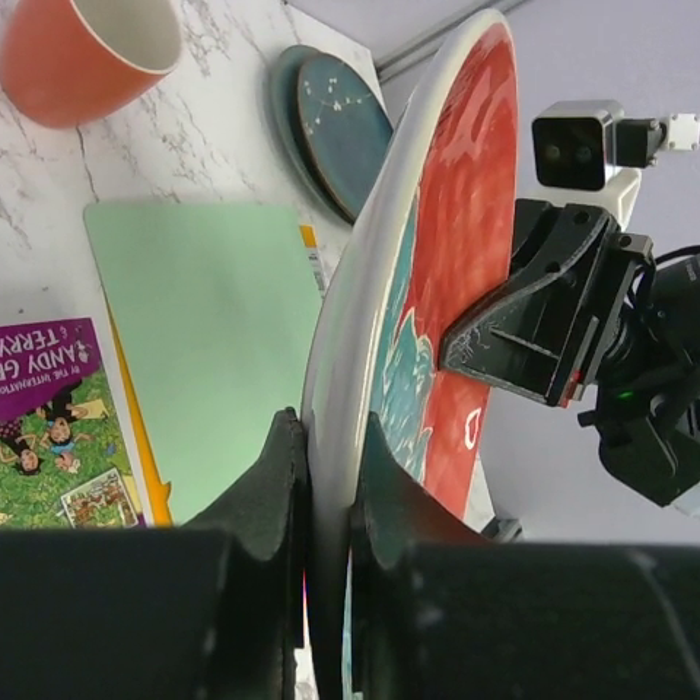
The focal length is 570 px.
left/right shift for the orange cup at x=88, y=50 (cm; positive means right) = -13.6
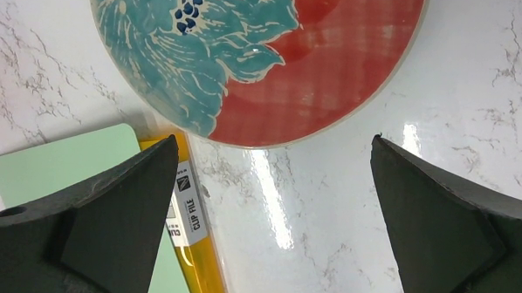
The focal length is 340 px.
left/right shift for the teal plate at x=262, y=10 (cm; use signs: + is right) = -0.7
